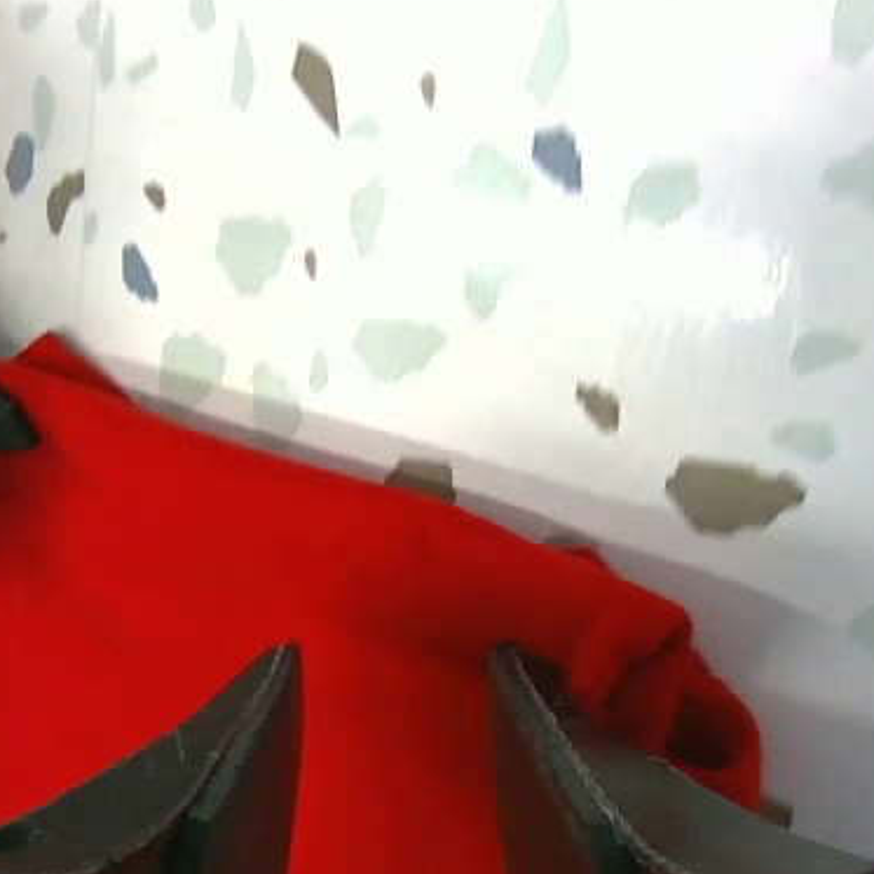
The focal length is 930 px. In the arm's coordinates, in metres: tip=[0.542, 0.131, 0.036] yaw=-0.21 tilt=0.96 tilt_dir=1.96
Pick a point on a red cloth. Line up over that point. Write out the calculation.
Red cloth: pixel (151, 615)
Where the gripper would land: (448, 652)
Gap right in the picture ~ -0.083 m
Gap up in the picture ~ -0.004 m
Picture right, in the arm's axes = (cos(yaw), sin(yaw)) = (cos(-0.21), sin(-0.21)) = (0.978, -0.208)
Picture up, in the arm's axes = (-sin(yaw), cos(yaw)) = (0.208, 0.978)
Move = gap right * picture right + gap up * picture up = -0.083 * (0.978, -0.208) + (-0.004) * (0.208, 0.978) = (-0.082, 0.013) m
Target = tip + move = (0.542, 0.131) + (-0.082, 0.013) = (0.460, 0.144) m
Length of the move = sqrt((-0.082)**2 + 0.013**2) = 0.083 m
Lined up already (within 0.02 m)? 0.083 >= 0.02, so no
